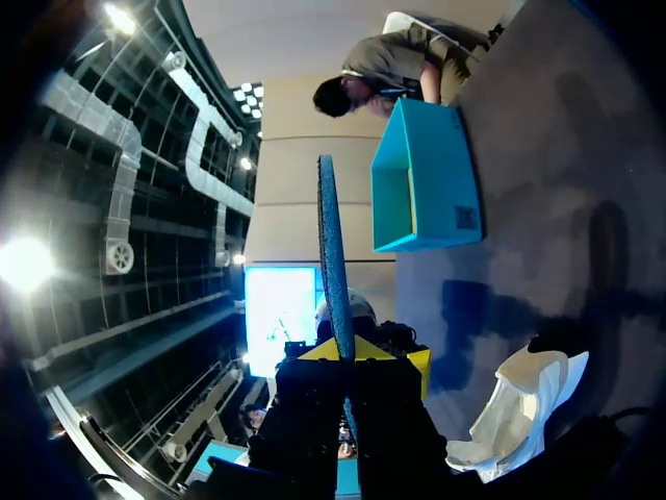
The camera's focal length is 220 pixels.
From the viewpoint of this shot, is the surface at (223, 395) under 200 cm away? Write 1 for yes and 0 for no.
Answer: 0
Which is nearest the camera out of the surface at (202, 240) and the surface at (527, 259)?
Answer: Comparing how far the surface at (202, 240) and the surface at (527, 259) are from the camera, the nearer is the surface at (527, 259).
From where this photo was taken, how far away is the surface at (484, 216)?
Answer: The distance between the lens and the surface at (484, 216) is 35 cm.
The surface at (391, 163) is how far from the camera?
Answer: The surface at (391, 163) is at a depth of 67 cm.
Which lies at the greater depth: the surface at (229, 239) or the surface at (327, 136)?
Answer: Between the surface at (229, 239) and the surface at (327, 136), the greater distance from the camera belongs to the surface at (229, 239).
